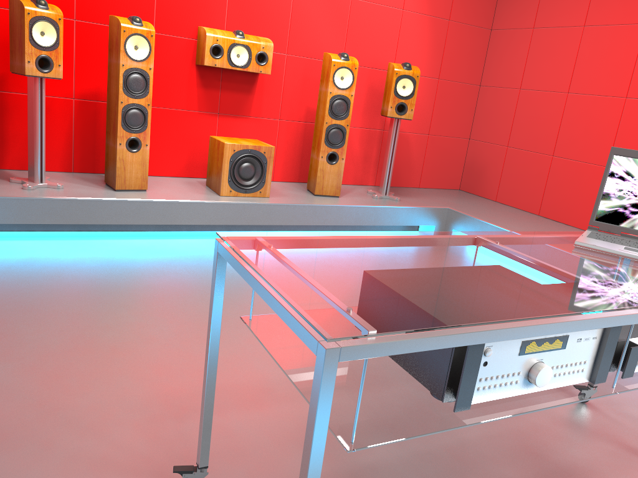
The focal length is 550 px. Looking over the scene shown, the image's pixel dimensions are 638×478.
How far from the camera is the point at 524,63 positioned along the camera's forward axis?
4.74 meters

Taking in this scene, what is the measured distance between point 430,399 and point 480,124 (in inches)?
179

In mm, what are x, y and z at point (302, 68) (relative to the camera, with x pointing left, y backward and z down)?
(130, -4360, -1350)

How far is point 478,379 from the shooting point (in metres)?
1.03

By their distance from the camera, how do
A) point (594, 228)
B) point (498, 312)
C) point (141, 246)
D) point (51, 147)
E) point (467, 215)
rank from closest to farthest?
point (498, 312) → point (594, 228) → point (141, 246) → point (51, 147) → point (467, 215)

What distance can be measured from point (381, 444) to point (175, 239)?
279cm

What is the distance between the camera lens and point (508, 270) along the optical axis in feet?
4.14

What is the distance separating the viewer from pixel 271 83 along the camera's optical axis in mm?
4282

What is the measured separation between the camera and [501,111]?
16.3ft

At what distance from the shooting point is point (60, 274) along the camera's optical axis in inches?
106

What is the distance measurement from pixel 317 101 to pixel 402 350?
3862 mm

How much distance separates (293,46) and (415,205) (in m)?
1.55

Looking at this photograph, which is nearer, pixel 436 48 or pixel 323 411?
pixel 323 411

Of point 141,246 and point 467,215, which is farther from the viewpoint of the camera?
point 467,215

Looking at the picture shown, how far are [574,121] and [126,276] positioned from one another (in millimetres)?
3511

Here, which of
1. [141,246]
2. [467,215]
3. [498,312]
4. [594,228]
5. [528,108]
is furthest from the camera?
[528,108]

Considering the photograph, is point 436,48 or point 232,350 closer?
point 232,350

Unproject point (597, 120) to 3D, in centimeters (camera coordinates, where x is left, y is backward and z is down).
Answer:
(-208, -414, -89)

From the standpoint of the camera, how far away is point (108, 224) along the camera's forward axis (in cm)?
346

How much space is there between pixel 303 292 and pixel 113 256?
235 centimetres

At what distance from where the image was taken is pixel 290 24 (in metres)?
4.21

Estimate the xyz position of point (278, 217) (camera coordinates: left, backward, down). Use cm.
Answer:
(28, -376, -15)

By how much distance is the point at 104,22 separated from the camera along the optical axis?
365 centimetres
